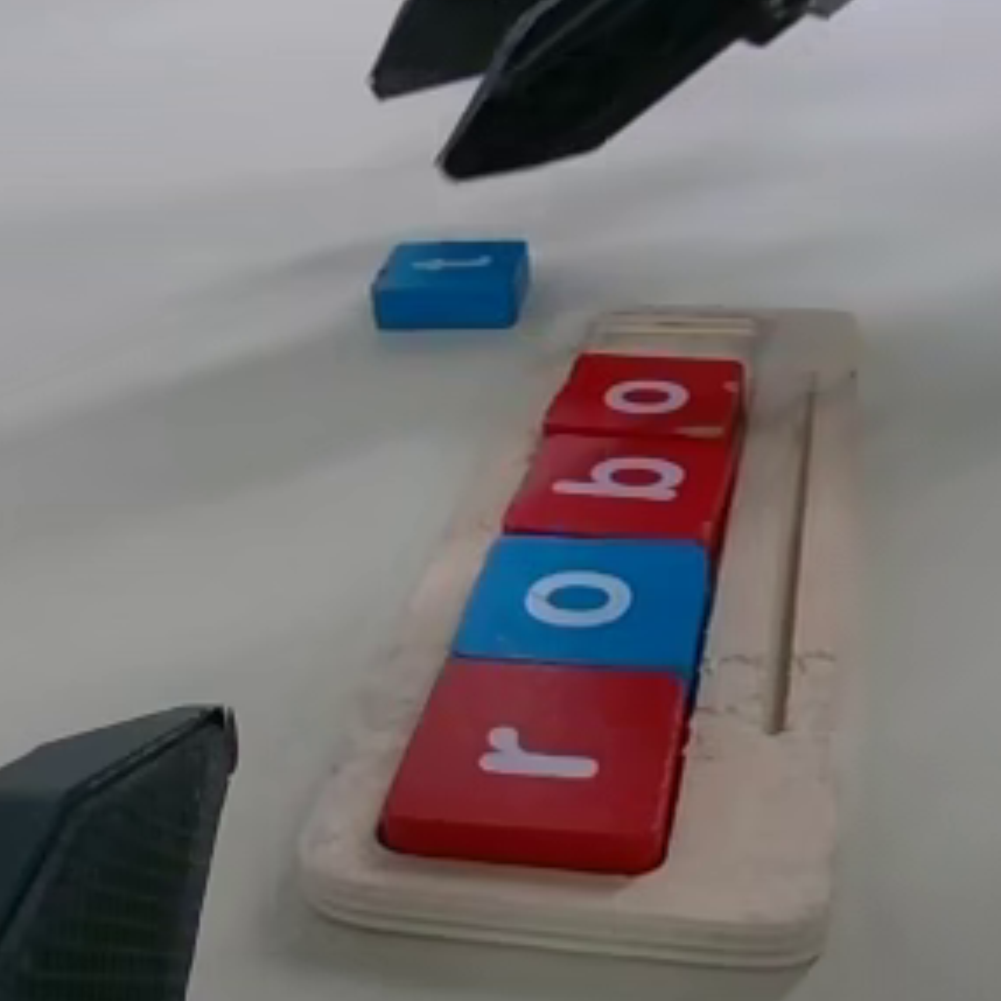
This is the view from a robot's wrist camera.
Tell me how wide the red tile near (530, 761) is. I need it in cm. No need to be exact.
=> Roughly 3 centimetres
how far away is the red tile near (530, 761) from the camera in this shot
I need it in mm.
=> Roughly 148 millimetres
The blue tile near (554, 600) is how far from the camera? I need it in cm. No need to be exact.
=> Roughly 17 centimetres
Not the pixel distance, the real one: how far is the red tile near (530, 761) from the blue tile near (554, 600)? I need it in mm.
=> Roughly 32 millimetres
